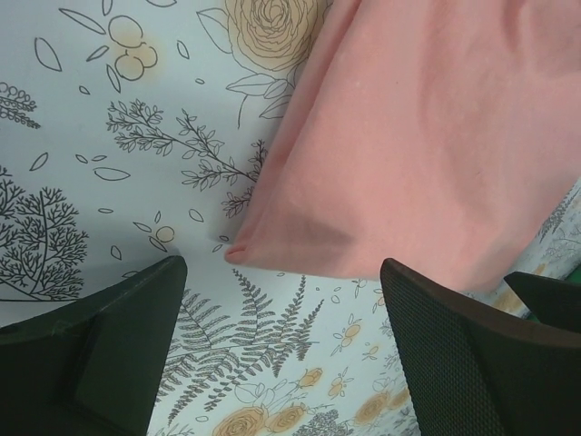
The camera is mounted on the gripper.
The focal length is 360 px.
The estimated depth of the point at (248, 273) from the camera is 6.8 inches.
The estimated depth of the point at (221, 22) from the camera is 4.6 inches.
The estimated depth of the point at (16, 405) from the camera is 2.4 inches.
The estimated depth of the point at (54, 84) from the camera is 4.1 inches.
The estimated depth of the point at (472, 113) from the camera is 6.7 inches.
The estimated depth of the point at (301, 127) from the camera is 5.4 inches.
